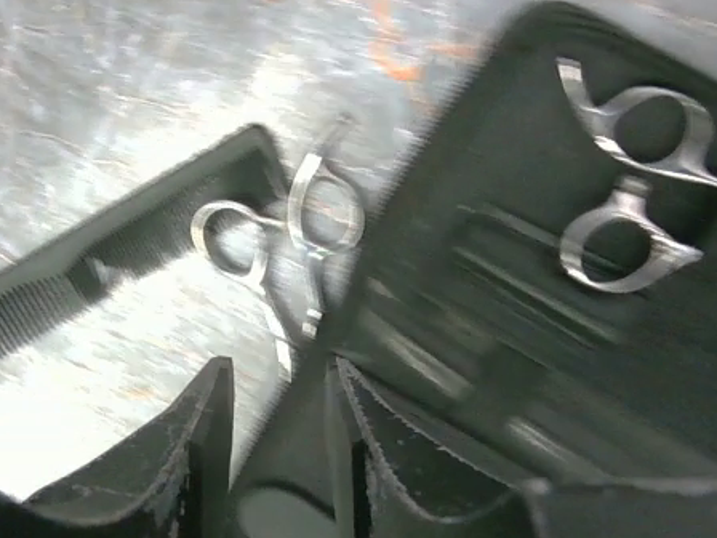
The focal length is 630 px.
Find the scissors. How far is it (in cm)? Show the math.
Location: (687, 160)
Endpoints: (638, 168), (663, 88)
Apparent size = sqrt((663 - 638)^2 + (168 - 88)^2) = 84 px
True size: about 2.1 cm
Distance = focal length * true size / apparent size = 630 * 2.1 / 84 = 15.8 cm
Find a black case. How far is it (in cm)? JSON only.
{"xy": [669, 380], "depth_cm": 18.9}
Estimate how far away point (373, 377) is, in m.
0.206
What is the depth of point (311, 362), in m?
0.206
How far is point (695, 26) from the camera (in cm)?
17.3
